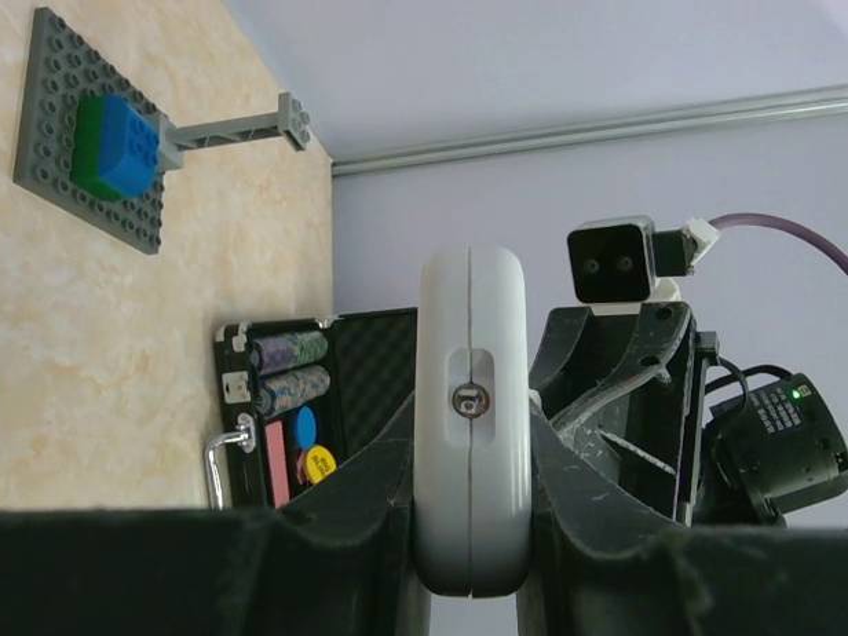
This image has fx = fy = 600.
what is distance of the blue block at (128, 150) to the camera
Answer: Around 40.1 centimeters.
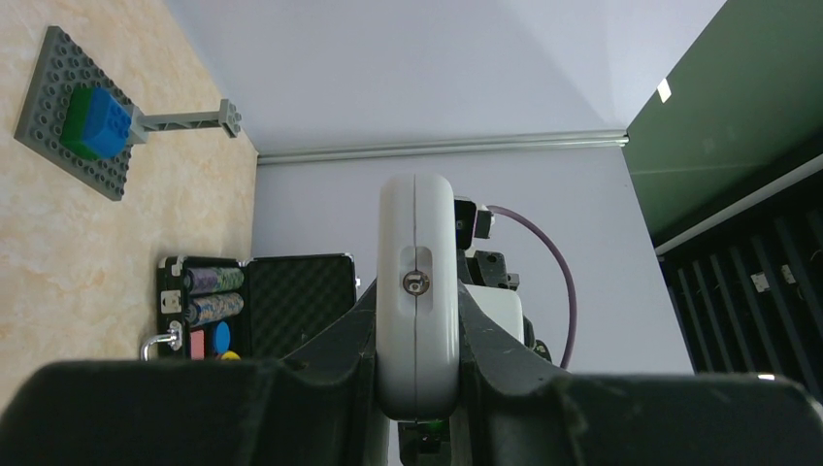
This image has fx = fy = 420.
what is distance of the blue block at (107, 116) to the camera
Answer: Around 40.5 centimeters.
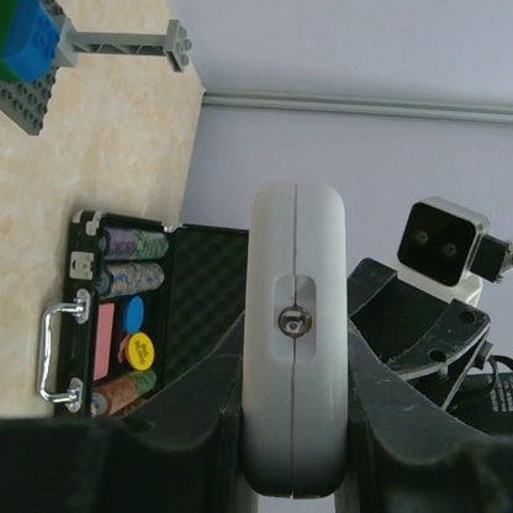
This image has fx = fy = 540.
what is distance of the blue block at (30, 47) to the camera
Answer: Around 41.3 centimeters.
